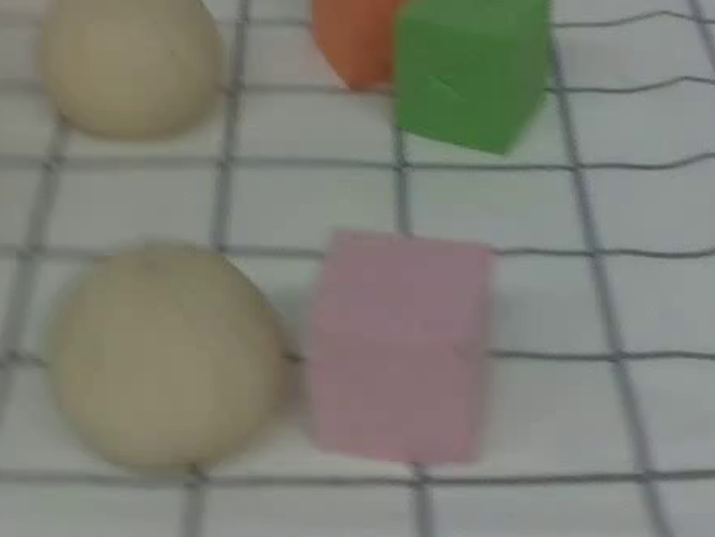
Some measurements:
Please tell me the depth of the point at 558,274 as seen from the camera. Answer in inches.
14.8

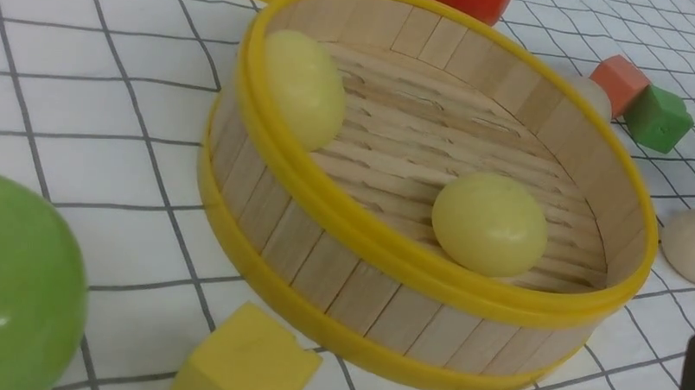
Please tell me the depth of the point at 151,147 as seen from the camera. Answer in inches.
14.1

